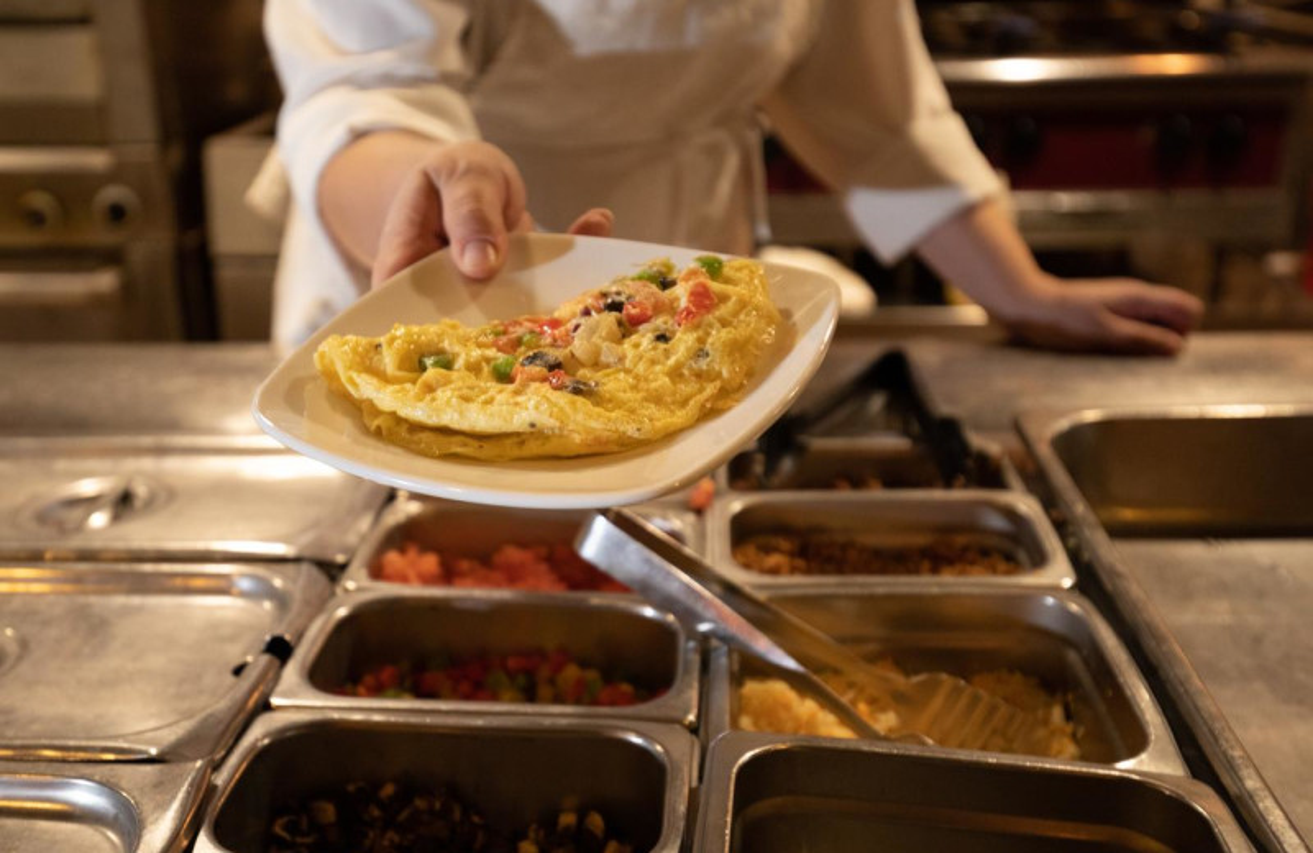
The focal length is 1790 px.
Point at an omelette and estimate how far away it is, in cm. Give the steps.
Pixel: (565, 368)
Edge pixels: (335, 391), (775, 328)
Size in the image = √((775 − 335)² + (391 − 328)²) = 444 px
Actual size ≈ 17.3 cm
Distance from the camera = focal length × actual size / size in the image = 1790 × 17.3 / 444 = 69.7 cm
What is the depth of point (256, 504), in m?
0.924
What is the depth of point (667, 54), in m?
1.035
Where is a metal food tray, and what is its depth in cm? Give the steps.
Pixel: (985, 647)
Edge pixels: (716, 647), (1146, 686)
Size in the image = √((1146 − 716)² + (686 − 647)²) = 432 px
Actual size ≈ 19.9 cm
Distance from the camera = focal length × actual size / size in the image = 1790 × 19.9 / 432 = 82.5 cm
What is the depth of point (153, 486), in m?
0.943
